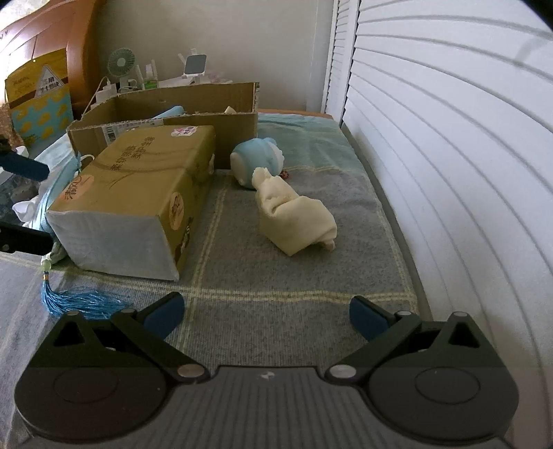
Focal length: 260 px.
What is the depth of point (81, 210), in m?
0.127
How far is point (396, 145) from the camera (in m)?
0.233
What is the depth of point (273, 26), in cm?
68.3
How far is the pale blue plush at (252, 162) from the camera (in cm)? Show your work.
Actual size ≈ 4.8 cm
Opposite edges: (232, 172), (280, 149)
Size in pixels = √((280 - 232)² + (172 - 149)²) = 53 px
Depth = focal length × actual size / size in pixels = 260 × 4.8 / 53 = 23.5 cm
